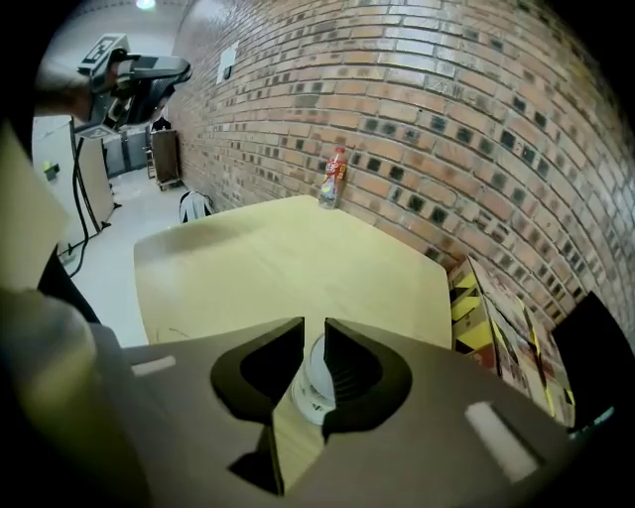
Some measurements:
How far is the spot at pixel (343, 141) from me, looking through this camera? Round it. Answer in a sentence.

The z-distance from the camera to the spot at pixel (343, 141) is 44 centimetres.

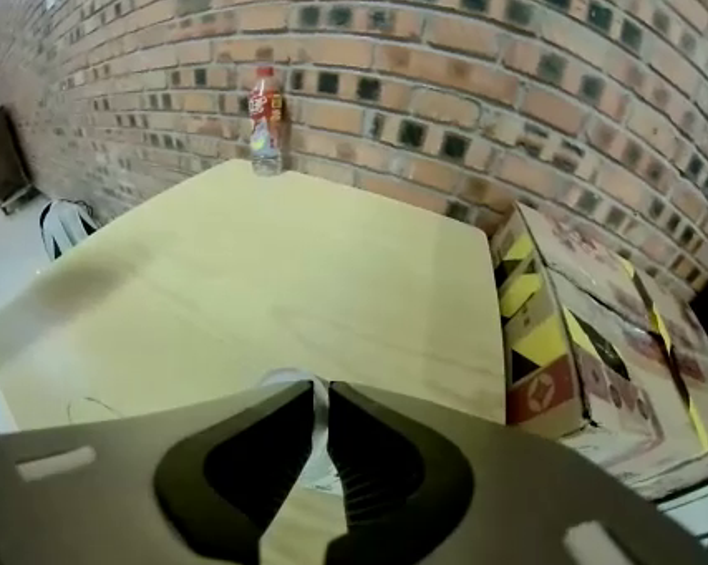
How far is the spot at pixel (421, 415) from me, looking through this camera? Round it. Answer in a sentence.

The z-distance from the camera to the spot at pixel (421, 415) is 8 centimetres.

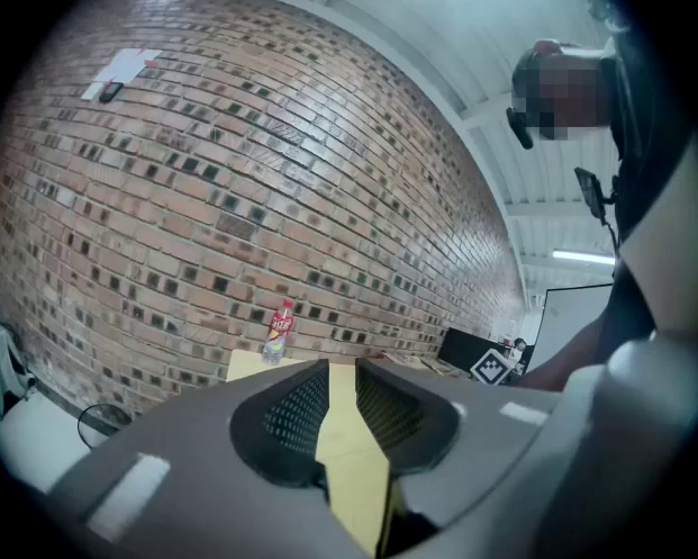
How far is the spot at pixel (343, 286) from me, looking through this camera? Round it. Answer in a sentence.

The z-distance from the camera to the spot at pixel (343, 286) is 64 centimetres.

